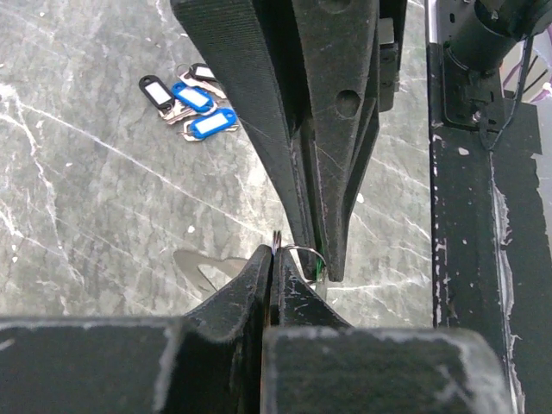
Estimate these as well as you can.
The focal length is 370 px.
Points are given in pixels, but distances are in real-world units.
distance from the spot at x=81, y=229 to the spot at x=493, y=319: 37.2 cm
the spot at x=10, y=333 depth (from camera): 3.4 cm
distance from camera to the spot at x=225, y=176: 35.7 cm
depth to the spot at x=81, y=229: 32.9 cm
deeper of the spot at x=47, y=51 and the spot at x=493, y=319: the spot at x=47, y=51
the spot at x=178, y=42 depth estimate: 41.2 cm
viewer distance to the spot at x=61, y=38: 40.2 cm
